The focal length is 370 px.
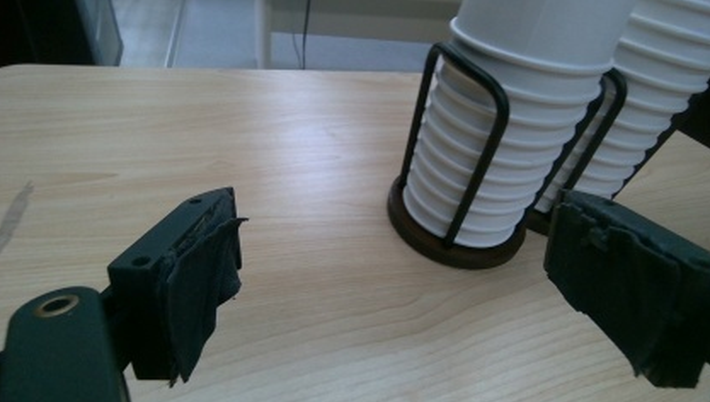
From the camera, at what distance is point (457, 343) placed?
8.40 inches

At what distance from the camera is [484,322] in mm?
227

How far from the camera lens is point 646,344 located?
71 mm

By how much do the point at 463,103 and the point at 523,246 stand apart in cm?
14.1

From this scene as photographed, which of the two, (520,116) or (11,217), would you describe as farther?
(11,217)

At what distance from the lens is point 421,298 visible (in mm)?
233

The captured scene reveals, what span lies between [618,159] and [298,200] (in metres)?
0.232

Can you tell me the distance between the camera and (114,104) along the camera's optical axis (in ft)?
1.140

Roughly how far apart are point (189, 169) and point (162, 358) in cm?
25.0

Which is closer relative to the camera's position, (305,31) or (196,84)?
(196,84)

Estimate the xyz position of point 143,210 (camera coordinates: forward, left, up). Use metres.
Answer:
(0.254, 0.146, -0.006)

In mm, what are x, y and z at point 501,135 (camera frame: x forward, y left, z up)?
(186, -74, 33)

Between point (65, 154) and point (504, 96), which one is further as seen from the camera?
point (65, 154)

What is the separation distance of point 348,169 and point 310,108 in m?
0.111

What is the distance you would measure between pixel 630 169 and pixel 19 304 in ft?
1.304

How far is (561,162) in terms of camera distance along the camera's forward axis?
9.40 inches

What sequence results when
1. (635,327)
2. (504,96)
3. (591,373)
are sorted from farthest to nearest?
(591,373)
(504,96)
(635,327)

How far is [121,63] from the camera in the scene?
178.7 cm

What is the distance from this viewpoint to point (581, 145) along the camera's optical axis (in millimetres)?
257

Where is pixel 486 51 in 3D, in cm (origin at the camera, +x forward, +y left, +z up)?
(18.1, -6.4, 7.3)

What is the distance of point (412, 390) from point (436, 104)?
0.159 meters

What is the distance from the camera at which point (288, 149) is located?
33.5 centimetres

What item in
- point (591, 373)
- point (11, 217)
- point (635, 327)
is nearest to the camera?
point (635, 327)
